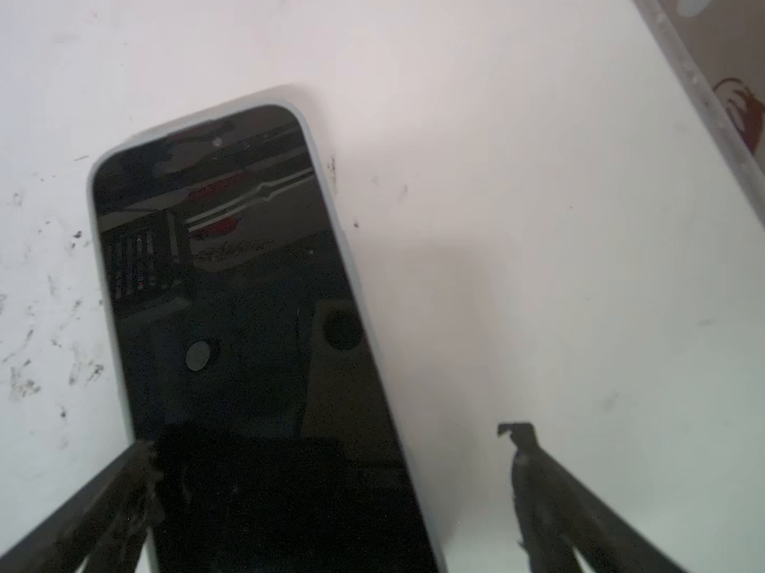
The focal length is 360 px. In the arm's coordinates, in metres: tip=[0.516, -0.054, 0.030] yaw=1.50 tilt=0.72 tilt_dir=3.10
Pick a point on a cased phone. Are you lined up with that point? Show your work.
Cased phone: at (246, 282)
Where the gripper would land, going straight down: (330, 452)
Offset right in the picture ≈ -0.025 m
Offset up in the picture ≈ 0.044 m
Picture right, in the arm's axes = (cos(yaw), sin(yaw)) = (cos(1.50), sin(1.50)) = (0.071, 0.997)
Picture up, in the arm's axes = (-sin(yaw), cos(yaw)) = (-0.997, 0.071)
Move = offset right * picture right + offset up * picture up = -0.025 * (0.071, 0.997) + 0.044 * (-0.997, 0.071) = (-0.046, -0.022) m
New position = tip + move = (0.516, -0.054) + (-0.046, -0.022) = (0.470, -0.076) m
Distance to move = sqrt((-0.046)^2 + (-0.022)^2) = 0.051 m
Lined up (within 0.02 m)? 0.051 >= 0.02, so no
